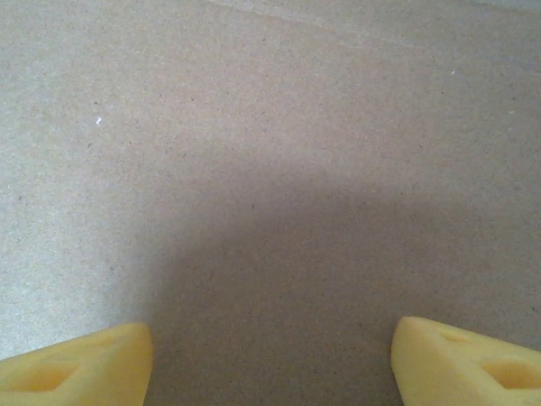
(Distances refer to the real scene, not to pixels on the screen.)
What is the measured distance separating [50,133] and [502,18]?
144mm

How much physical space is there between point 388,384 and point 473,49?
0.096 meters

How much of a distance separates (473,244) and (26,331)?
13.1cm

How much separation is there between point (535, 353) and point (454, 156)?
0.051 m

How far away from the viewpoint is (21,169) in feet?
0.381

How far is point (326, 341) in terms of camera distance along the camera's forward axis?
0.308 ft

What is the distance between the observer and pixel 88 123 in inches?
4.56

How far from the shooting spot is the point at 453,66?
10.3 centimetres

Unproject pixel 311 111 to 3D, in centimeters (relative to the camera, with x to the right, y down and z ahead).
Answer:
(1.2, -2.7, 10.6)

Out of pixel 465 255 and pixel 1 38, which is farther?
pixel 1 38

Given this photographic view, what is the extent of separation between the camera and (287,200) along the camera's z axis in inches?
4.03

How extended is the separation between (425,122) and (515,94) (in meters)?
0.025

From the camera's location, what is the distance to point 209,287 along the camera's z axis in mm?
101

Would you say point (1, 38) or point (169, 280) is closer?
point (169, 280)

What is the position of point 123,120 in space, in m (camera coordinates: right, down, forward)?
(-0.048, -0.027, 0.114)

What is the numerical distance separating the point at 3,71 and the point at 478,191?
0.522 ft

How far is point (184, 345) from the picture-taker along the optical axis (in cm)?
9.9

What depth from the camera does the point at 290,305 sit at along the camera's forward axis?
97 millimetres

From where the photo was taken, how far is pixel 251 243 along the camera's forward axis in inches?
4.00

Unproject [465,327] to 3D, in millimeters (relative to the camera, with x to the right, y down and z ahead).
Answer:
(50, 32, 90)

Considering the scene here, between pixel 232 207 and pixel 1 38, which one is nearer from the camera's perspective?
pixel 232 207
